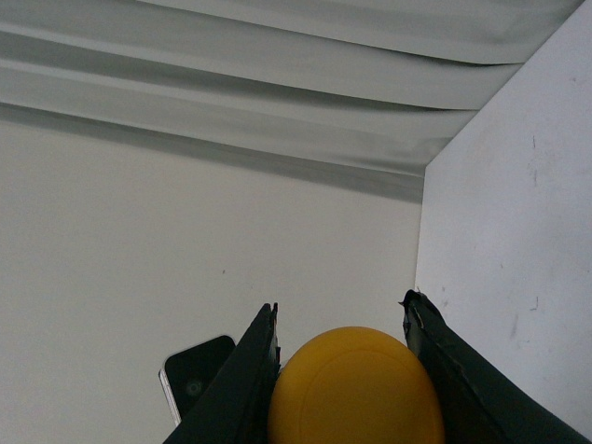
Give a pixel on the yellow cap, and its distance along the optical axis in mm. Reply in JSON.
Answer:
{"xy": [355, 390], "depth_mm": 73}

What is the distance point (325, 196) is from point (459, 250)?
0.33m

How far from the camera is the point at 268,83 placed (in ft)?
1.99

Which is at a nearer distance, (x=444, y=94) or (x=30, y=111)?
(x=444, y=94)

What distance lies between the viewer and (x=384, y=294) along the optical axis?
81.4 cm

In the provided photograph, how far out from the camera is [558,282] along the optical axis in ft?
1.30

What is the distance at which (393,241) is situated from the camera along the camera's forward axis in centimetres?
84.3

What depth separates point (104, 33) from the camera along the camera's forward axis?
536mm

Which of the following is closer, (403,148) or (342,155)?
(403,148)

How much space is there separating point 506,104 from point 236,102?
443 millimetres

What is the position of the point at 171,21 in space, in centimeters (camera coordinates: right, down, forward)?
(-16.7, -26.8, 49.6)

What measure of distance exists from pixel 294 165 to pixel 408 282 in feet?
1.22

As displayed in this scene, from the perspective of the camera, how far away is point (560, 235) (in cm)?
40.5

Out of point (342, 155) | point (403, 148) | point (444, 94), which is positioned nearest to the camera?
point (444, 94)

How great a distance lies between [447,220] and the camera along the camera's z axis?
2.302ft

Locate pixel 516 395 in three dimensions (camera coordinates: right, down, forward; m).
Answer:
(0.039, 0.031, 0.065)

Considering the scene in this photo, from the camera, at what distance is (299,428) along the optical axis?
0.07 m

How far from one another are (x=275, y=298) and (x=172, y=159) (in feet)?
1.31
